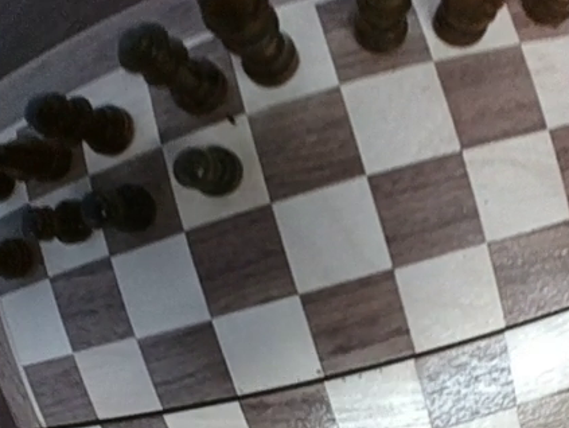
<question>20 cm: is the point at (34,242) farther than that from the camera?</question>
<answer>no</answer>
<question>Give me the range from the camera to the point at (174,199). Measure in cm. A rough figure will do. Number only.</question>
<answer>15</answer>
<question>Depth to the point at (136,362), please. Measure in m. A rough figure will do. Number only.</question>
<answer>0.15</answer>
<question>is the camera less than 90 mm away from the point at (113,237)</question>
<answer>no</answer>
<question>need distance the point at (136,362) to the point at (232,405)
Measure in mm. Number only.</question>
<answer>38</answer>
